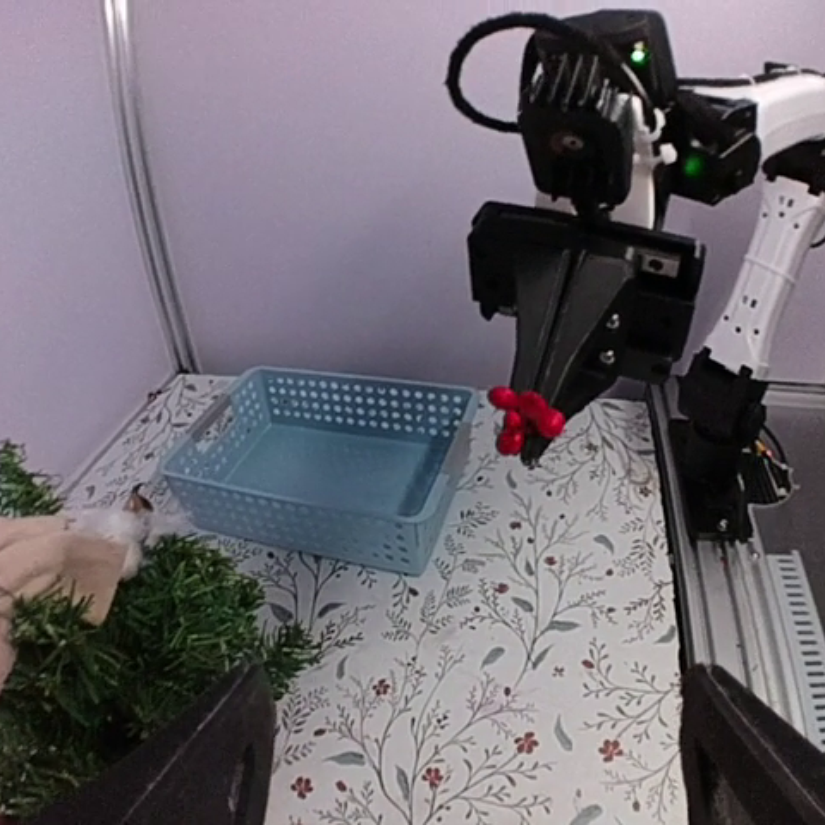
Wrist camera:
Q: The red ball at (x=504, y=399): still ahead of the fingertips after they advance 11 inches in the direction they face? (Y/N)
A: N
